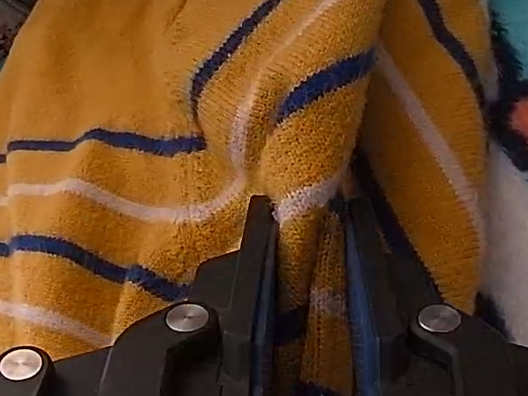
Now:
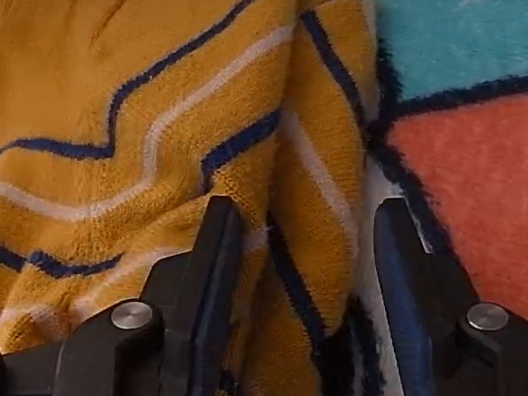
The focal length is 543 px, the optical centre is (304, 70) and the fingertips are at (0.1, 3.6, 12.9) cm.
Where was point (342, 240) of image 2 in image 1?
[470, 233]
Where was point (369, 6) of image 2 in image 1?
out of view
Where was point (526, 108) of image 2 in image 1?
out of view
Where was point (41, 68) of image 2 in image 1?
[110, 52]
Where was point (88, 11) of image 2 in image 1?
out of view
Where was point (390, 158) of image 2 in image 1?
[516, 142]
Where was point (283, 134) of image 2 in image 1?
[405, 118]
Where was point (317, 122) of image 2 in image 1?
[437, 103]
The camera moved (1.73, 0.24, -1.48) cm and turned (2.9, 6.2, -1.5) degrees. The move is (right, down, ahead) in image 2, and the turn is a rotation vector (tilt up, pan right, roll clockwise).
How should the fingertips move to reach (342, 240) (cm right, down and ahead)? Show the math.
In image 1: (470, 233)
Lens distortion: too large to triangulate
Depth ≈ 14.1 cm
Right of the camera ≈ 1.0 cm
Down from the camera ≈ 4.6 cm
Offset = (right, down, depth) - fingertips = (1.0, 4.6, 14.1) - (0.1, 3.6, 12.9) = (0.9, 1.0, 1.2) cm
Between the fingers? maybe
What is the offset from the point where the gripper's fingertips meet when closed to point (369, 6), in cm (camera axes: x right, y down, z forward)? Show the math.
In image 1: out of view, so can't triangulate
Depth ≈ 19.8 cm
Right of the camera = (x - centre x) * depth / focal length = (369 - 304) * 19.8 / 543 = 2.4 cm
Down from the camera = (y - centre y) * depth / focal length = (6 - 70) * 19.8 / 543 = -2.3 cm
Offset = (right, down, depth) - fingertips = (2.4, -2.3, 19.8) - (0.1, 3.6, 12.9) = (2.3, -5.9, 6.9) cm
Between the fingers? no
